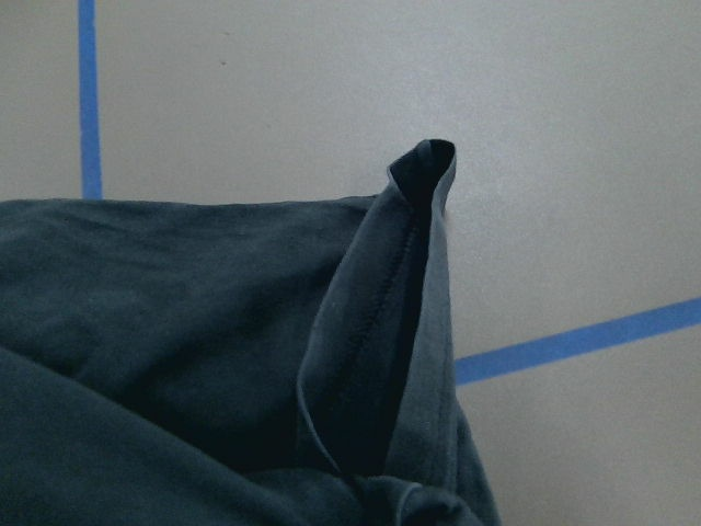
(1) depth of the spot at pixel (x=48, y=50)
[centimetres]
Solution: 28.8 centimetres.
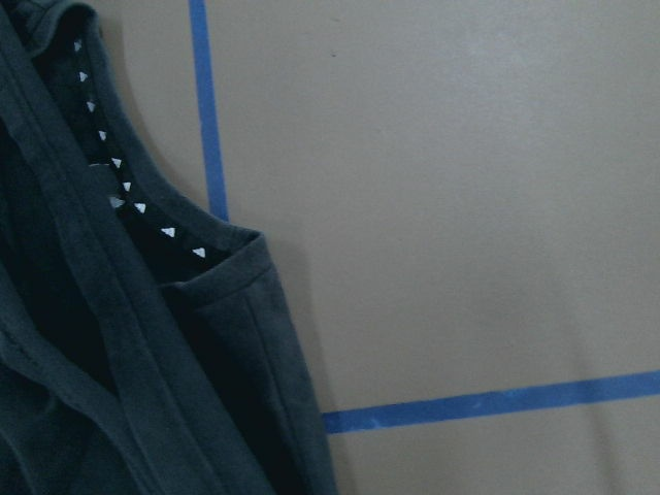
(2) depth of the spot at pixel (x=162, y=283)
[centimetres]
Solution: 24.1 centimetres.
